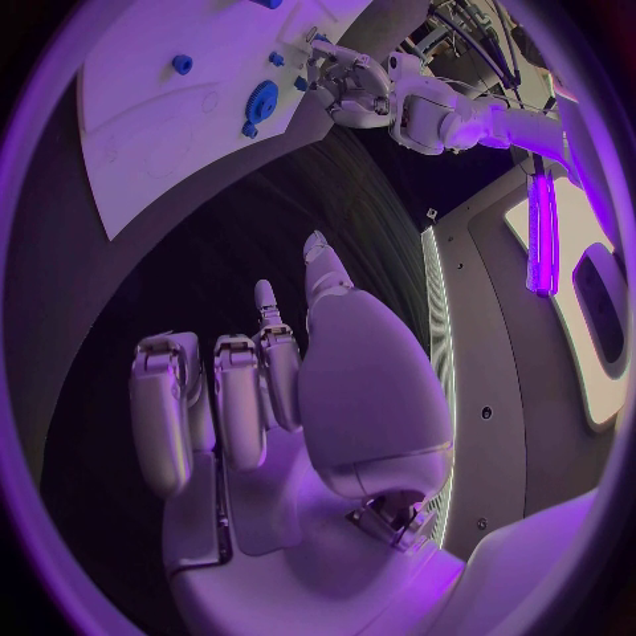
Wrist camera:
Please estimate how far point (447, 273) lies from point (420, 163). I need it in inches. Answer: 49.9 in
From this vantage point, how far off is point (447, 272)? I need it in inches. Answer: 64.6 in
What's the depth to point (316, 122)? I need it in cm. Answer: 44.9 cm
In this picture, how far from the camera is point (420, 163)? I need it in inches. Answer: 70.3 in
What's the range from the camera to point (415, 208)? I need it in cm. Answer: 217.4 cm
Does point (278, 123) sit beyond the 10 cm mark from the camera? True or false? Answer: true
